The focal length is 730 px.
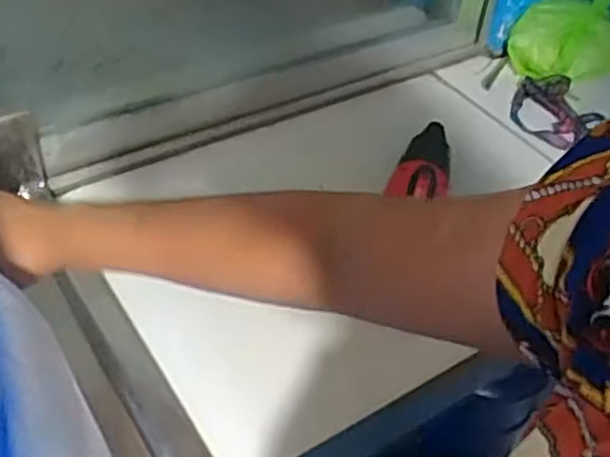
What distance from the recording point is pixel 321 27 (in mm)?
1102

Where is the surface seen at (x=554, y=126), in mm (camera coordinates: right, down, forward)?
(344, -141, 994)

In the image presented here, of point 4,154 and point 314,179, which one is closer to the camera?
point 4,154

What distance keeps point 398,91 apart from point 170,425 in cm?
60.9

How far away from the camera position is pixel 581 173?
1.041ft

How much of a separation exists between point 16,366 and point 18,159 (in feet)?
1.45

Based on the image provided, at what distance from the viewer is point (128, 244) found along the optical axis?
0.51 m

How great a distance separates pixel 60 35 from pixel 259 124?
0.29 metres

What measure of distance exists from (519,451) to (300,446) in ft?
1.14

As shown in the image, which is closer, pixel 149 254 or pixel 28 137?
pixel 149 254

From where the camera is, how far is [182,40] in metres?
0.95

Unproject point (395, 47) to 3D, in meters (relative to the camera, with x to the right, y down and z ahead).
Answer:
(0.129, -0.259, 1.031)

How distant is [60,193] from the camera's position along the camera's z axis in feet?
2.75

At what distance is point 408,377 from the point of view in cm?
67.4

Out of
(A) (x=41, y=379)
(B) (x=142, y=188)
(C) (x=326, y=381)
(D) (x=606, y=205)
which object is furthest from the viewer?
(B) (x=142, y=188)

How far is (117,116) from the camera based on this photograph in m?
0.84

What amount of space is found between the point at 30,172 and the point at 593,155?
2.009 feet

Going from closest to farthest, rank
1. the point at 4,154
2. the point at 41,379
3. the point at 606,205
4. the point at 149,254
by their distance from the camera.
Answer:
the point at 606,205 < the point at 41,379 < the point at 149,254 < the point at 4,154

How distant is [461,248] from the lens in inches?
14.98

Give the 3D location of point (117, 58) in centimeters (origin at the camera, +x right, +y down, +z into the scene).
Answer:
(-21.4, -19.4, 82.4)

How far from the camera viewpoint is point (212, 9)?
1.08 m

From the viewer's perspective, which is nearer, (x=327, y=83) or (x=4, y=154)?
(x=4, y=154)

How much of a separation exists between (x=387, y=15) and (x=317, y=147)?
349 mm
